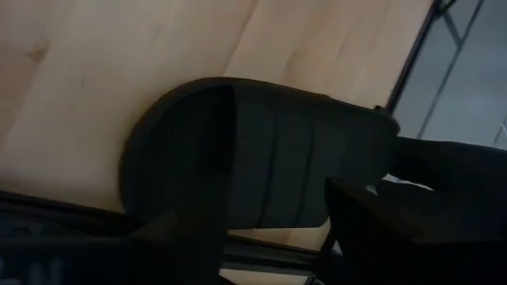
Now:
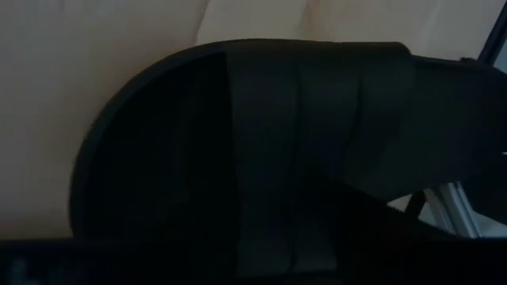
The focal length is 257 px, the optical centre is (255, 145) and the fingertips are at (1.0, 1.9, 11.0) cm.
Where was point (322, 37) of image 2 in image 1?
[295, 84]
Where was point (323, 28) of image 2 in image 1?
[297, 78]
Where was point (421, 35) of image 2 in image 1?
[353, 89]
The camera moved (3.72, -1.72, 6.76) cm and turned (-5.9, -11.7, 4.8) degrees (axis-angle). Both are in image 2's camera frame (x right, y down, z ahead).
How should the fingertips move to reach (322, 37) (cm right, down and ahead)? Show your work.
In image 1: (295, 84)
Lens distortion: small
Corrected for the turn = (295, 84) rotated by (5.9, 11.7, -4.8) degrees = (347, 45)
Parallax in x = 347 - 322 = 25 px
Pixels from centre = 347 - 255 = 92 px
Depth = (focal length × move right - pixels from centre × move ahead) / parallax = (257 × 3.72 - 92 × 6.76) / 25 = (956.04 - 621.92) / 25 = 334.12 / 25 = 13.4 cm
Right of the camera = (x - centre x) × depth / focal length = (322 - 255) × 13.4 / 257 = 3.5 cm
Down from the camera = (y - centre y) × depth / focal length = (37 - 145) × 13.4 / 257 = -5.6 cm
Offset = (right, down, depth) - fingertips = (3.5, -5.6, 13.4) - (1.0, 1.9, 11.0) = (2.5, -7.5, 2.4) cm
Would closing now pinch that exact spot? no
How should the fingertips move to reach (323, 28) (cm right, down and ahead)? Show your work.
In image 1: (297, 78)
Lens distortion: small
Corrected for the turn = (297, 78) rotated by (5.9, 11.7, -4.8) degrees = (348, 38)
Parallax in x = 348 - 323 = 25 px
Pixels from centre = 348 - 255 = 93 px
Depth = (focal length × move right - pixels from centre × move ahead) / parallax = (257 × 3.72 - 93 × 6.76) / 25 = (956.04 - 628.68) / 25 = 327.36 / 25 = 13.1 cm
Right of the camera = (x - centre x) × depth / focal length = (323 - 255) × 13.1 / 257 = 3.5 cm
Down from the camera = (y - centre y) × depth / focal length = (28 - 145) × 13.1 / 257 = -6.0 cm
Offset = (right, down, depth) - fingertips = (3.5, -6.0, 13.1) - (1.0, 1.9, 11.0) = (2.5, -7.9, 2.1) cm
Would closing now pinch that exact spot? no
